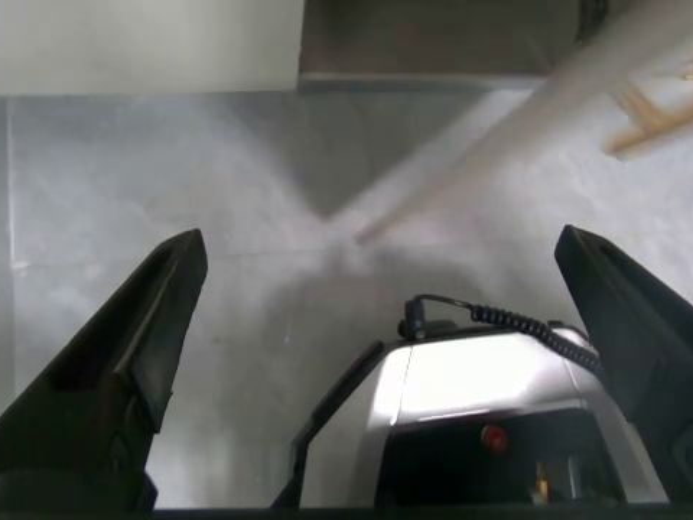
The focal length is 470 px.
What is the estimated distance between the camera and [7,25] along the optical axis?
1.483 feet

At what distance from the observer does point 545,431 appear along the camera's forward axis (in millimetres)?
559

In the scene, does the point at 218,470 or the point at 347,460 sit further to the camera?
the point at 218,470

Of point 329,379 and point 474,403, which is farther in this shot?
point 329,379

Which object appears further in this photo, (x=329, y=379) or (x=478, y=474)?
(x=329, y=379)

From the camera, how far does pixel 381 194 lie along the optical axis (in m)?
0.79

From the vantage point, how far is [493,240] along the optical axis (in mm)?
822

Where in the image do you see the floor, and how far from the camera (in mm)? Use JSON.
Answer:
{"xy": [179, 159], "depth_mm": 747}

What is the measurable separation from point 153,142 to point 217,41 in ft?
0.94

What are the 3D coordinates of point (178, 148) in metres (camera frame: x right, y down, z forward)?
(-0.268, -0.177, 0.746)

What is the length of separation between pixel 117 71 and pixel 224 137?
0.21 m

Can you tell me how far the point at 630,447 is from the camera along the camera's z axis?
0.57 m

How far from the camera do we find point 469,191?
2.674ft

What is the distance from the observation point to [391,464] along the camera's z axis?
533 millimetres

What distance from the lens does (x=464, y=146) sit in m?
0.81

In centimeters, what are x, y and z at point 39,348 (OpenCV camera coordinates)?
(-47.1, 13.7, 71.2)

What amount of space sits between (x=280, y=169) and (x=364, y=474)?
477 mm

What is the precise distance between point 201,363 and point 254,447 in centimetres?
16.1
